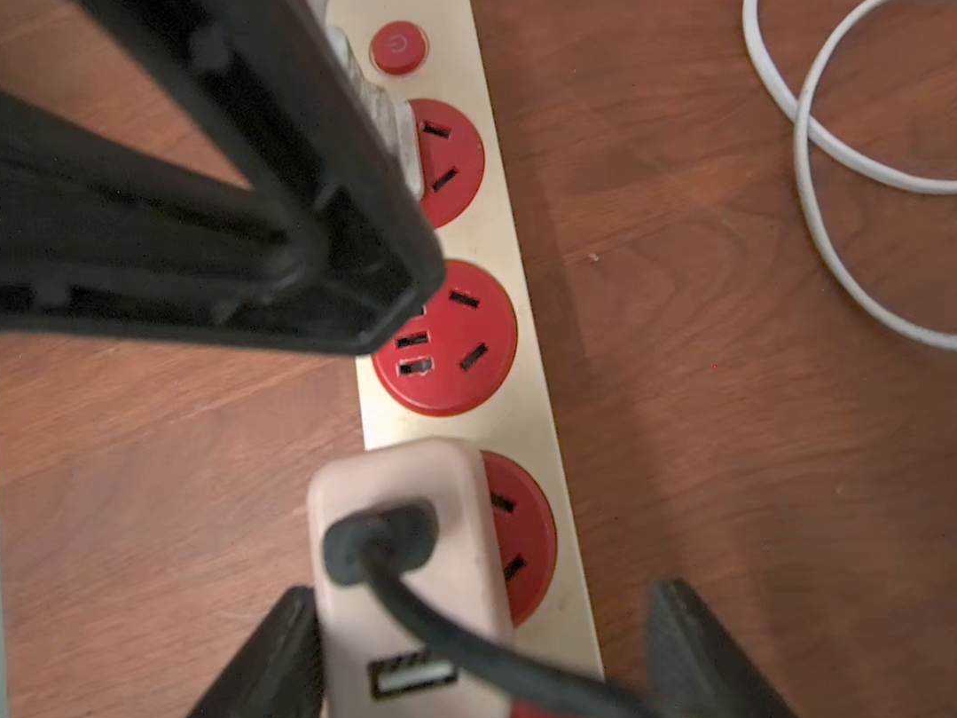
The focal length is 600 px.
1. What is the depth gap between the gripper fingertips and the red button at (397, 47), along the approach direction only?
4.3 inches.
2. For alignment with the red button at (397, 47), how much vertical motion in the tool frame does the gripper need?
Up: 2.7 inches.
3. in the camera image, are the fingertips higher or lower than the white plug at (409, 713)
Higher.
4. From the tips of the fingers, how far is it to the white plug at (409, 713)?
0.7 inches.
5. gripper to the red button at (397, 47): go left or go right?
Left.
